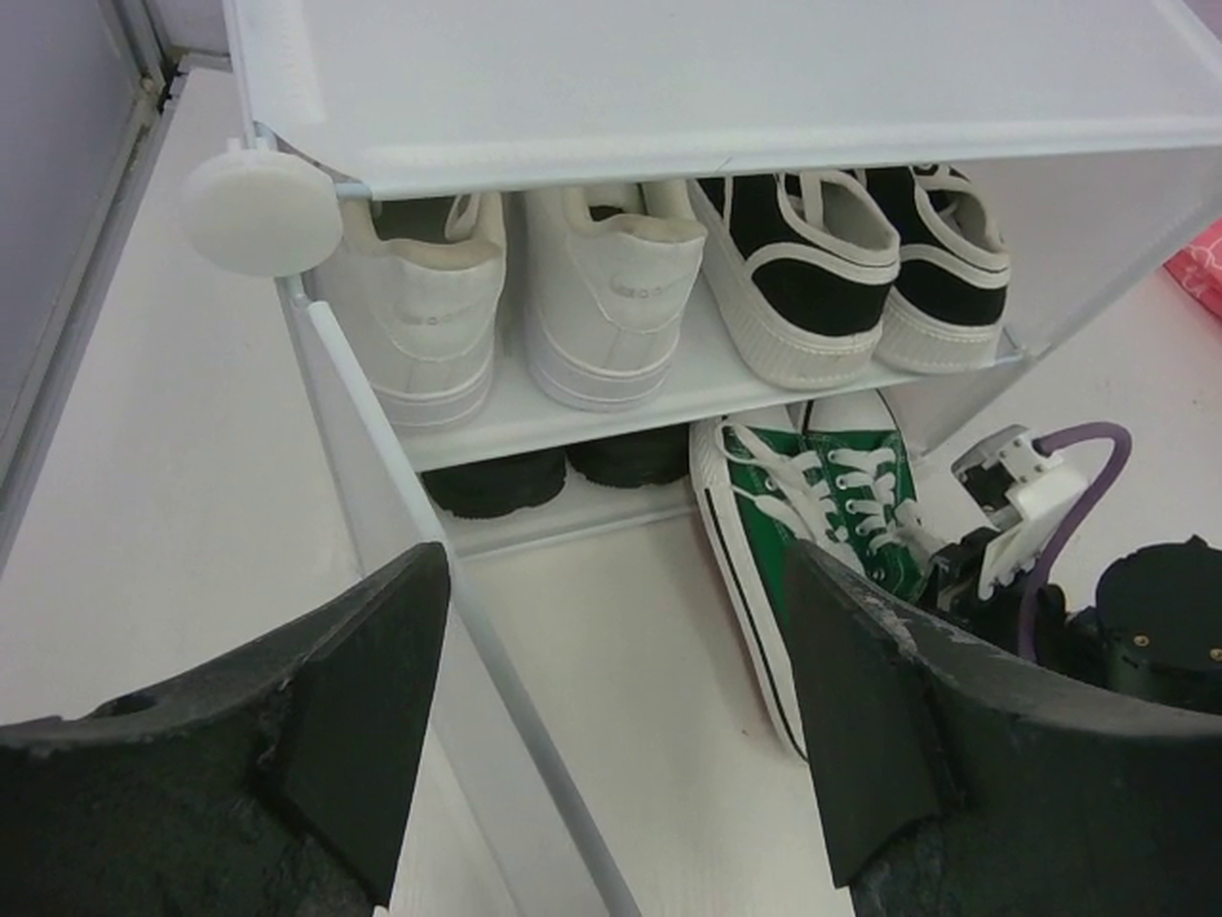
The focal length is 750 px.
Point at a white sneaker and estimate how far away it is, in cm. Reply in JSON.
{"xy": [613, 249], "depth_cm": 27.9}
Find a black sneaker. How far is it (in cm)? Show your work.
Location: (799, 249)
Edge pixels: (713, 287), (896, 274)
Size in pixels = √((896 - 713)² + (287 - 274)²) = 183 px
Physical size ≈ 9.0 cm
Depth = focal length × physical size / size in pixels = 750 × 9.0 / 183 = 36.9 cm
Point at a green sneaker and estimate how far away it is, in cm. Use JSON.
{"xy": [757, 476], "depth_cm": 46.2}
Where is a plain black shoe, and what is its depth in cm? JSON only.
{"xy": [489, 488], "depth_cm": 44.1}
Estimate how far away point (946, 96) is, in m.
0.26
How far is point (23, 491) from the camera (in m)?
0.45
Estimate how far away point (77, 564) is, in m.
0.43
